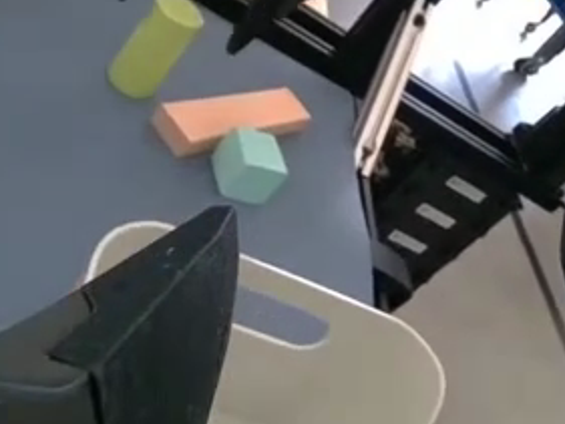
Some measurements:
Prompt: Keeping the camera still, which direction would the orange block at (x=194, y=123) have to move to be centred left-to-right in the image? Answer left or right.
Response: Right.

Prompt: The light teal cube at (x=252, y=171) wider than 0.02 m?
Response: Yes.

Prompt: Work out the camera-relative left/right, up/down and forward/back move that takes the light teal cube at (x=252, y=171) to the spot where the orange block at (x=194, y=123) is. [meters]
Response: 0.035 m to the left; 0.027 m up; 0.012 m forward.

